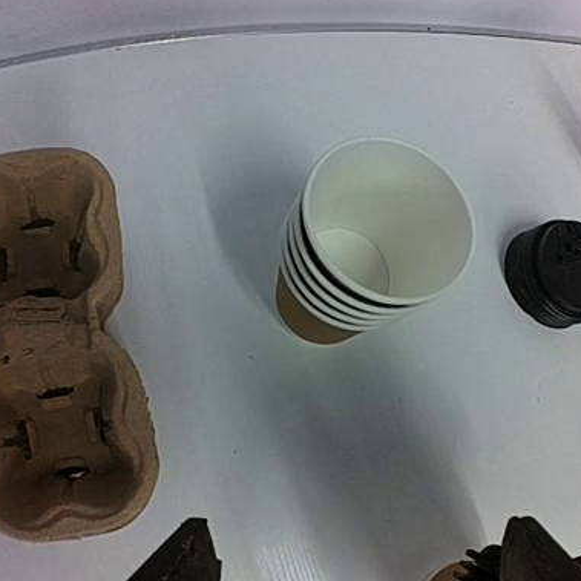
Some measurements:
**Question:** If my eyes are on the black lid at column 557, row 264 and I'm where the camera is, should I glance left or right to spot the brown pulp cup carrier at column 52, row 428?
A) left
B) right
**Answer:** A

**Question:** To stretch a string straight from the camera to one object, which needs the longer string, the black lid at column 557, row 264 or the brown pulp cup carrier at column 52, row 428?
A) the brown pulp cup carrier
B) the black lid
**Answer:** B

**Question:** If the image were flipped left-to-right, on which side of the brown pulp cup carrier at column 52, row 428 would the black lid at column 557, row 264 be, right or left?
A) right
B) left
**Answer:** B

